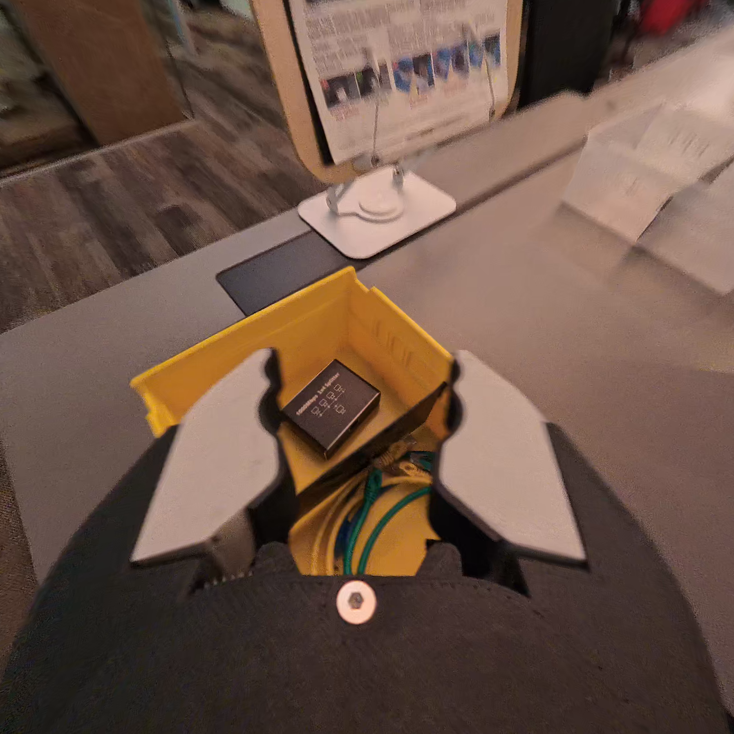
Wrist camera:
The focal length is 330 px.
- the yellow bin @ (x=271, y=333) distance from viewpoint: 31 cm
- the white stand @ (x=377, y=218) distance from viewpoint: 52 cm
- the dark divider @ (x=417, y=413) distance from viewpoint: 29 cm
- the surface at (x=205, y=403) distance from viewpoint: 10 cm
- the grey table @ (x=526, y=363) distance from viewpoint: 39 cm
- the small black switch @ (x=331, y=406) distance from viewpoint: 32 cm
